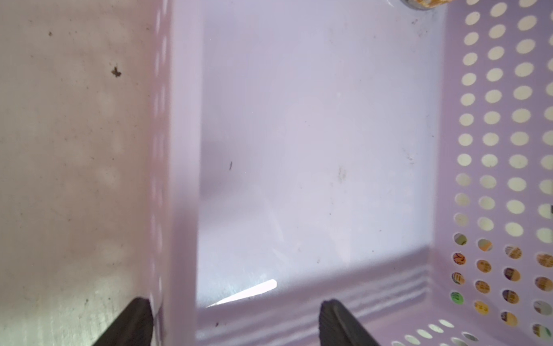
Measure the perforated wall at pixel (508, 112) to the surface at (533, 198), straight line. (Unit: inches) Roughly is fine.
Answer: 2
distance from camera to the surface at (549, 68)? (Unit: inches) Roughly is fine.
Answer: 8
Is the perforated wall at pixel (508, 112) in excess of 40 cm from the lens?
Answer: No
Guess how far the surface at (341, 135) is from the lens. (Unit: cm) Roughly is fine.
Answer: 18
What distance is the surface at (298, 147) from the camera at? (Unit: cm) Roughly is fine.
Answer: 16
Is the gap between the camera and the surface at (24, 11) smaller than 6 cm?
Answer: No
